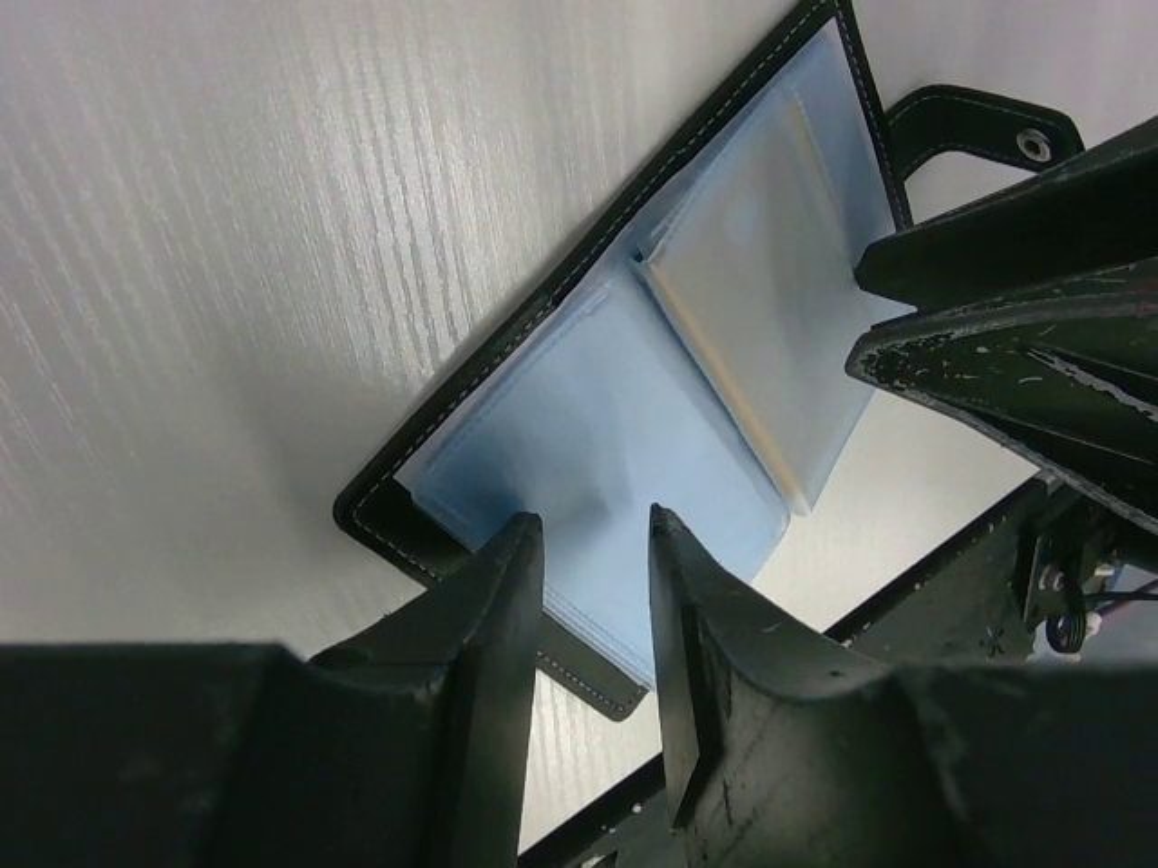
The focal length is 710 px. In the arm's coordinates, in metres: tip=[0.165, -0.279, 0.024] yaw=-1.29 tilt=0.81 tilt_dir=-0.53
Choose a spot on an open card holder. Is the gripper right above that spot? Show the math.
Open card holder: at (543, 407)
Spot straight below the gripper: (574, 514)
Error right in the image: about -0.007 m
Error up in the image: about 0.025 m
Image right, in the arm's axes = (cos(yaw), sin(yaw)) = (cos(-1.29), sin(-1.29)) = (0.277, -0.961)
Image up, in the arm's axes = (-sin(yaw), cos(yaw)) = (0.961, 0.277)
Move = error right * image right + error up * image up = -0.007 * (0.277, -0.961) + 0.025 * (0.961, 0.277) = (0.022, 0.014) m
New position = tip + move = (0.165, -0.279) + (0.022, 0.014) = (0.187, -0.265) m
Distance to move = sqrt(0.022^2 + 0.014^2) = 0.026 m
Lined up (within 0.02 m)? 0.026 >= 0.02, so no
